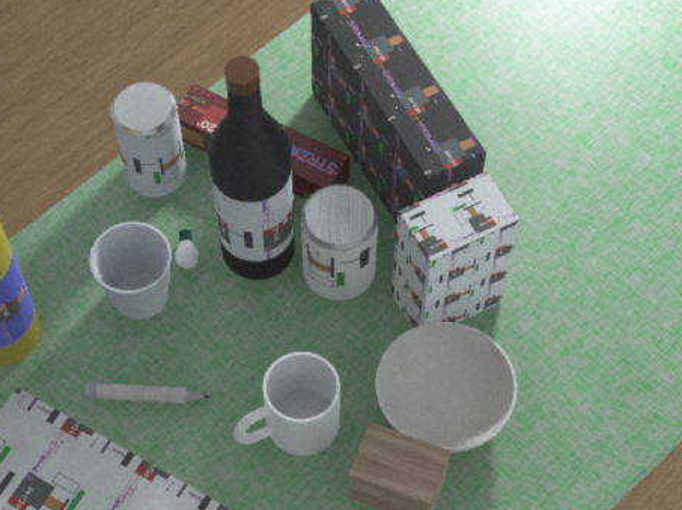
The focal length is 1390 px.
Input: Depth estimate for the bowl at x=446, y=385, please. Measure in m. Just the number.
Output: 1.37
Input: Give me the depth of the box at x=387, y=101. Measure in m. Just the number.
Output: 1.35
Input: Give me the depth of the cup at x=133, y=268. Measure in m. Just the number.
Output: 1.42
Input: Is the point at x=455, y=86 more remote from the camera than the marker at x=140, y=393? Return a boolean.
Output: True
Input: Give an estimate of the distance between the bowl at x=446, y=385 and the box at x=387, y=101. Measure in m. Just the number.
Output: 0.28
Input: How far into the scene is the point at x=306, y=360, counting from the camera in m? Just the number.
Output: 1.31
